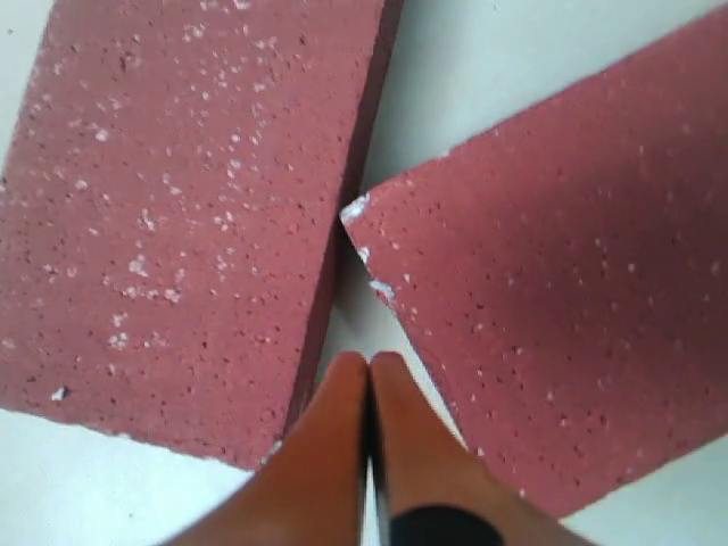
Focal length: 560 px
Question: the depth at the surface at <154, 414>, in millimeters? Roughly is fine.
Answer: 186 mm

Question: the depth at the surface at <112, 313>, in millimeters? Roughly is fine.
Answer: 189 mm

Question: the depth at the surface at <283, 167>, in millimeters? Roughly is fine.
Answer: 189 mm

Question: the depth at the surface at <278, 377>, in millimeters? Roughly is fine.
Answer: 185 mm

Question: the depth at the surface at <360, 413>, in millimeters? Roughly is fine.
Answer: 90 mm

